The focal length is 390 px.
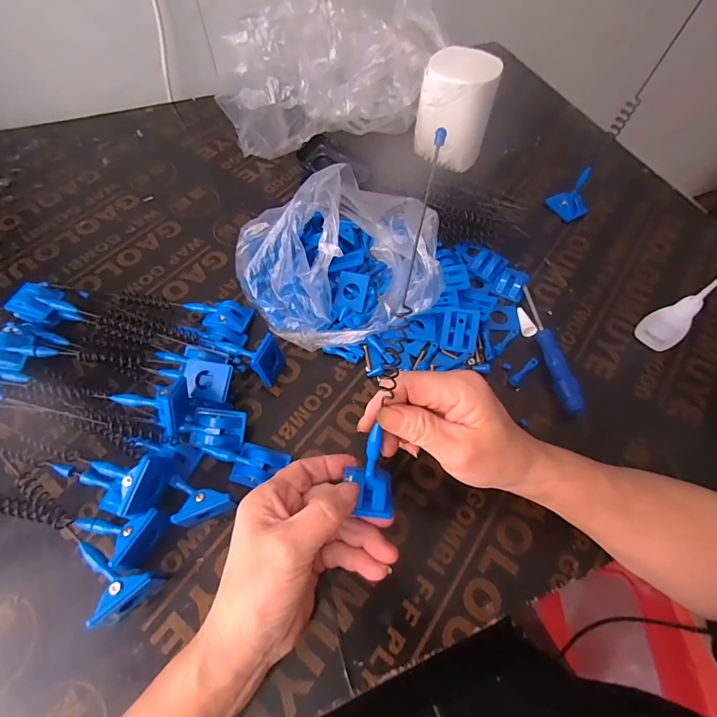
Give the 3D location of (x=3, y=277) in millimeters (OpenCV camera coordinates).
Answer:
(-399, -91, 440)

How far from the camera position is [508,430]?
247 millimetres

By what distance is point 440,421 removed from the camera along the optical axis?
0.25 m

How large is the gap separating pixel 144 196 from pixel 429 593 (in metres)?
0.55

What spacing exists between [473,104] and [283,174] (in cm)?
25.8

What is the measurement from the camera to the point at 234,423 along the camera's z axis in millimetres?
336

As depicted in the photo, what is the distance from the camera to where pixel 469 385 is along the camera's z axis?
245mm

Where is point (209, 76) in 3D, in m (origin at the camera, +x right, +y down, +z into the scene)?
(-0.246, -0.467, 0.647)

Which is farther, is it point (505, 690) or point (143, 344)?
point (143, 344)

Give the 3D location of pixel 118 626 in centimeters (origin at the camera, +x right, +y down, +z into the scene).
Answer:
(-17.1, 19.1, 27.9)

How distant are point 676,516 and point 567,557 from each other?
8.3 cm

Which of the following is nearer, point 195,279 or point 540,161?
point 195,279

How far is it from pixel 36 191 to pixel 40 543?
1.498 feet

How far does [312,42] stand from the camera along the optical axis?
1.498 ft

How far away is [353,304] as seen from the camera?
410mm

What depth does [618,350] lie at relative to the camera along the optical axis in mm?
399

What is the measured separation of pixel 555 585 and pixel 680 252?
41.4 centimetres

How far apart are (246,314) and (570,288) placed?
0.36 meters

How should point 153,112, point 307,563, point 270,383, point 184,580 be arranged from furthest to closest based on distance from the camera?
point 153,112, point 270,383, point 184,580, point 307,563

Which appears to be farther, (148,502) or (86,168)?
(86,168)

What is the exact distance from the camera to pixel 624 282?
17.55 inches

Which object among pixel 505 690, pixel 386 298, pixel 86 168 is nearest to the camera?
pixel 505 690

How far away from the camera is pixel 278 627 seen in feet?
0.72
